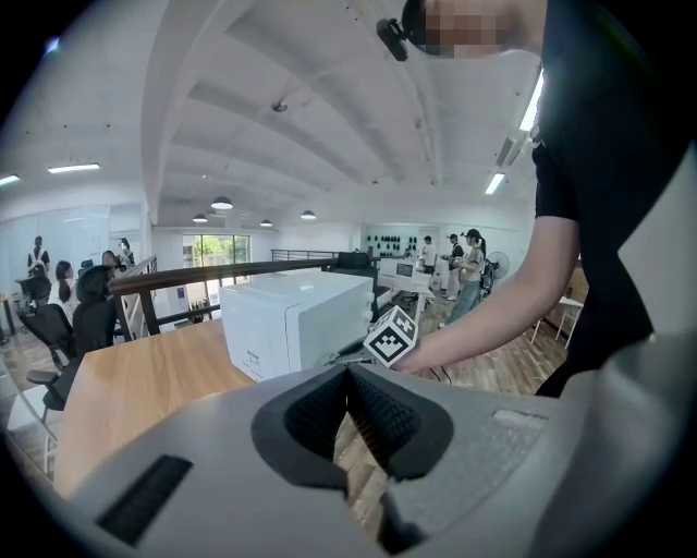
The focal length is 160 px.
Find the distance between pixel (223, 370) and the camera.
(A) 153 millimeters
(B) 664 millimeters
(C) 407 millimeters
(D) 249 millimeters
C
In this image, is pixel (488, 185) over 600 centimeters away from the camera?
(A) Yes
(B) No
B
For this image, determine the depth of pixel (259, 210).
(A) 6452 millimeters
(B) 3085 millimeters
A
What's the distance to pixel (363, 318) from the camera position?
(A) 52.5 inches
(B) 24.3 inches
B
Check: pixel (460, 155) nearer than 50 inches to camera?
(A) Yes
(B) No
B
